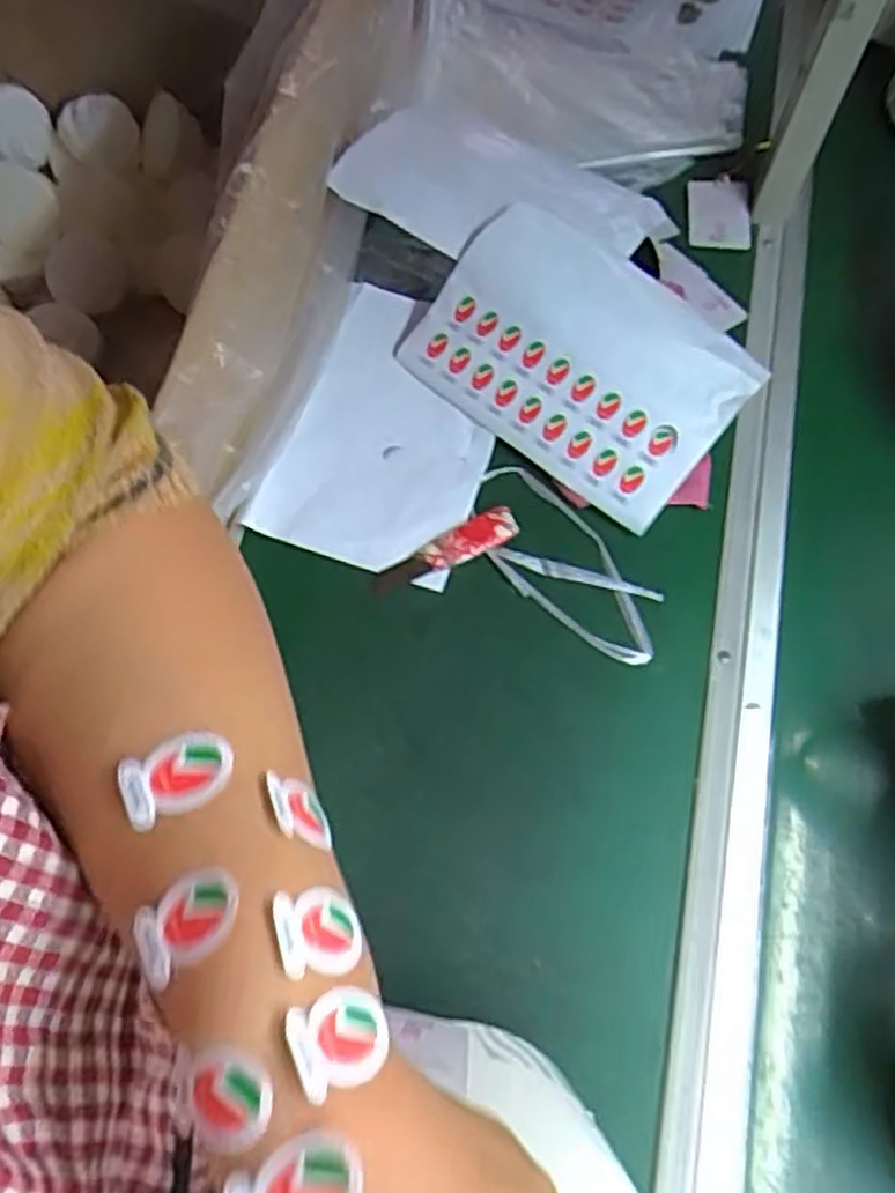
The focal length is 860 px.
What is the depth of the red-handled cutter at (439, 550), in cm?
58.4
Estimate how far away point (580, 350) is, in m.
0.60
